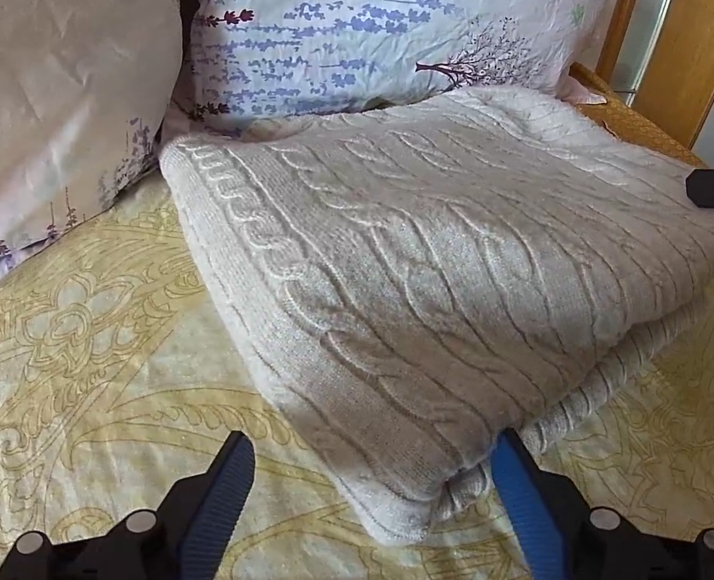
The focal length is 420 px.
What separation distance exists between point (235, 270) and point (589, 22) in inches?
15.73

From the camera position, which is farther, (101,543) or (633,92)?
(633,92)

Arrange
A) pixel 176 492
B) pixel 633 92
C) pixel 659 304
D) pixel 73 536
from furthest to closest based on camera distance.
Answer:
1. pixel 633 92
2. pixel 659 304
3. pixel 73 536
4. pixel 176 492

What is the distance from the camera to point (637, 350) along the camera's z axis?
0.15 meters

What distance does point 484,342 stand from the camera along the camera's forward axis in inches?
4.72

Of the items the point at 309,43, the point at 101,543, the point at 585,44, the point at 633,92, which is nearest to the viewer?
the point at 101,543

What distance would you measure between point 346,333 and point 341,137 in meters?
0.13

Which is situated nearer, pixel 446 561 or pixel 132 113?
pixel 446 561

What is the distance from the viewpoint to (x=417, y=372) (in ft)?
0.36

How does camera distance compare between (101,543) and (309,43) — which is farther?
(309,43)

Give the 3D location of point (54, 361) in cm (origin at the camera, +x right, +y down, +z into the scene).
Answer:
(-13.5, 2.8, 15.0)

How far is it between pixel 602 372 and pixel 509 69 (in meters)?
0.28

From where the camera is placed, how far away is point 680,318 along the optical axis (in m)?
0.16

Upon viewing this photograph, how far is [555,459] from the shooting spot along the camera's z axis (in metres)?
0.14

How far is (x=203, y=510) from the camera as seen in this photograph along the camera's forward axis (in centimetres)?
7.5

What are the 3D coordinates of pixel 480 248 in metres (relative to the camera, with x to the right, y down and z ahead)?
(0.040, -0.014, 0.131)

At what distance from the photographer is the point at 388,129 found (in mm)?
216

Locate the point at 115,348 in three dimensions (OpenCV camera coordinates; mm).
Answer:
(-104, 22, 157)

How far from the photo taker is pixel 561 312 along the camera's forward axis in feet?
0.40

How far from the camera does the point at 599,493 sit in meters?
0.12

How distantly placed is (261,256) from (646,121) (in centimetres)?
54.6

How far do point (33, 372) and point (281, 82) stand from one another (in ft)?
0.71

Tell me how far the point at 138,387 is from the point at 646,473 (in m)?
0.21
